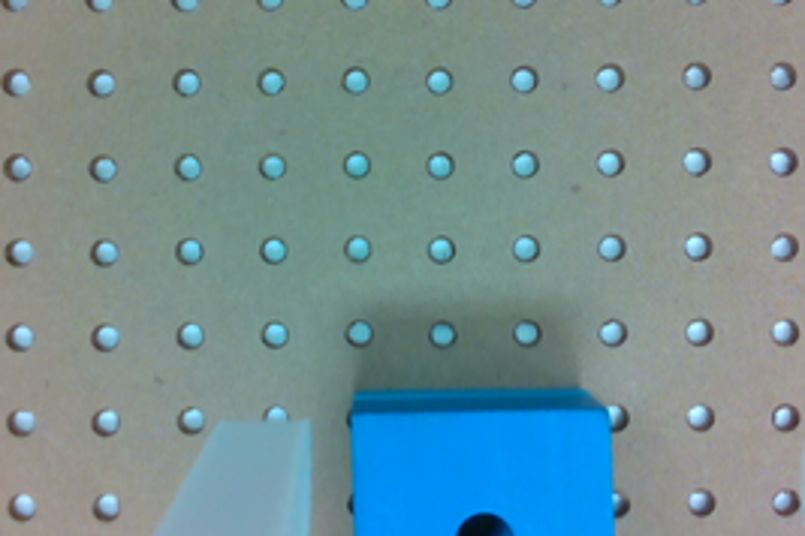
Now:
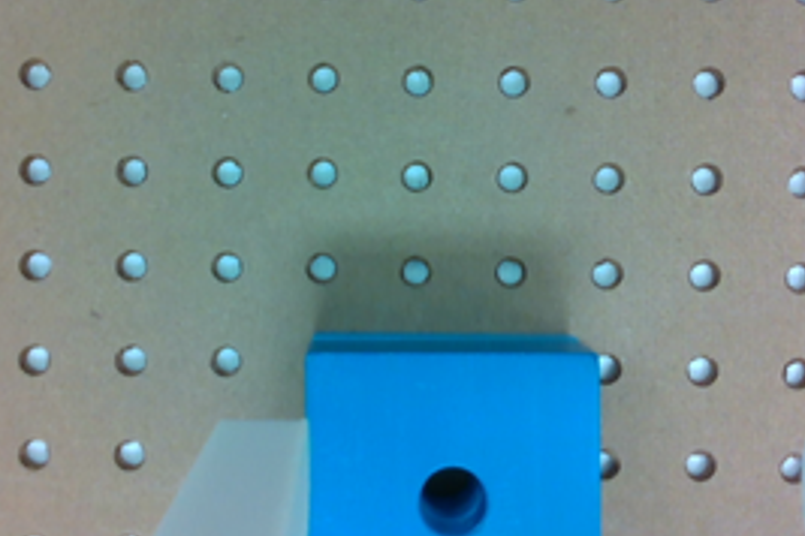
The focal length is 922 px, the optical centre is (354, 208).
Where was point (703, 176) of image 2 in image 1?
[696, 243]
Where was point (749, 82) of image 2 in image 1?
[733, 160]
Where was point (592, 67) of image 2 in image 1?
[594, 150]
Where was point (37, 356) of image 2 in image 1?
[107, 419]
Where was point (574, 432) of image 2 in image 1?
[590, 478]
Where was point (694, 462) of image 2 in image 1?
[696, 499]
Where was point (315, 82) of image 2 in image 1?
[349, 168]
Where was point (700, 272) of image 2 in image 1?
[696, 329]
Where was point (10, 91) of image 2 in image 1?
[81, 184]
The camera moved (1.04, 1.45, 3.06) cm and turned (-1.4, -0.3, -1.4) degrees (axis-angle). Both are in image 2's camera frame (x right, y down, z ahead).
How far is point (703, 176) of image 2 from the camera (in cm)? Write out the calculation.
In image 1: (696, 243)
Lens distortion: small
Corrected for the turn = (696, 243) rotated by (1.4, 0.3, 1.4) degrees = (701, 229)
Parallax in y = 229 - 176 = 53 px
Pixels from centre = 229 - 208 = 21 px
Depth = (focal length × move down - pixels from centre × move ahead) / parallax = (922 × 1.45 - 21 × 3.06) / 53 = (1336.9 - 64.26) / 53 = 1272.64 / 53 = 24.0 cm
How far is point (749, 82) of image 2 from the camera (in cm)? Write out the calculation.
In image 1: (733, 160)
Lens distortion: small
Corrected for the turn = (733, 160) rotated by (1.4, 0.3, 1.4) degrees = (741, 147)
Parallax in y = 147 - 82 = 65 px
Pixels from centre = 147 - 208 = -61 px
Depth = (focal length × move down - pixels from centre × move ahead) / parallax = (922 × 1.45 - (-61) × 3.06) / 65 = (1336.9 - (-186.66)) / 65 = 1523.56 / 65 = 23.4 cm
